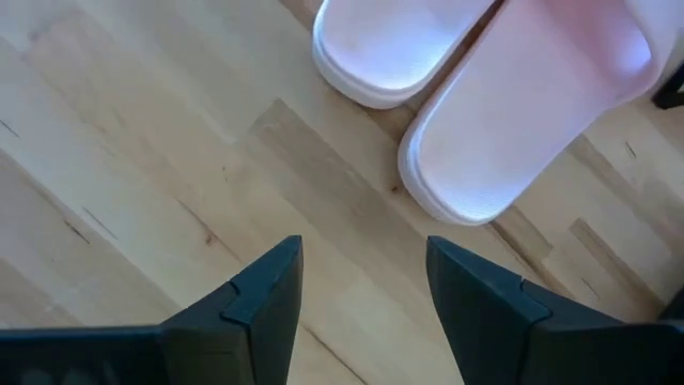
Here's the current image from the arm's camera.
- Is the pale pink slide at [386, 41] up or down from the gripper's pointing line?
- Up.
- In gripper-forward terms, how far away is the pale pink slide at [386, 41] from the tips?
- About 11.9 centimetres.
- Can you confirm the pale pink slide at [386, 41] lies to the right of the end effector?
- Yep.
